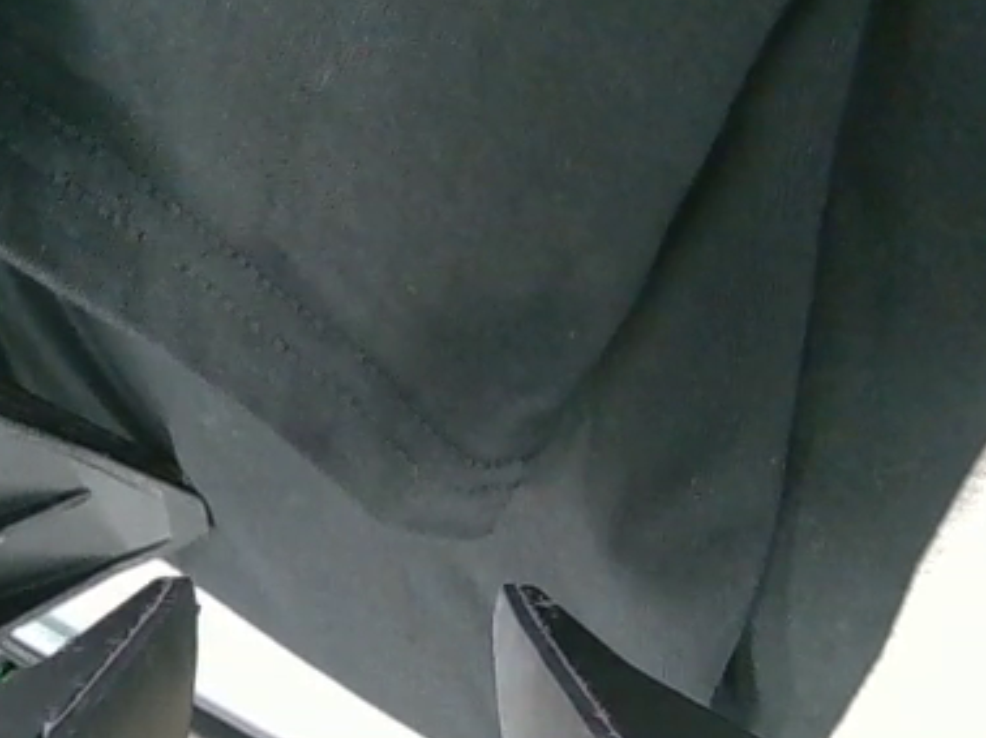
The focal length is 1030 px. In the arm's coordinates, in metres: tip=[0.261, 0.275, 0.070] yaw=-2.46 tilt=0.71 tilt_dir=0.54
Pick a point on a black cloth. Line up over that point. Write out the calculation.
Black cloth: pixel (603, 230)
Going straight down, the gripper lands at: (480, 475)
Gap right in the picture ≈ 0.013 m
Gap up in the picture ≈ 0.051 m
Picture right, in the arm's axes = (cos(yaw), sin(yaw)) = (cos(-2.46), sin(-2.46)) = (-0.777, -0.630)
Picture up, in the arm's axes = (-sin(yaw), cos(yaw)) = (0.630, -0.777)
Move = gap right × picture right + gap up × picture up = 0.013 × (-0.777, -0.630) + 0.051 × (0.630, -0.777) = (0.022, -0.048) m
Goal = tip + move = (0.261, 0.275) + (0.022, -0.048) = (0.283, 0.227) m
Length of the move = √(0.022² + (-0.048)²) = 0.053 m
Lined up to begin with (within 0.02 m)? 0.053 ≥ 0.02, so no
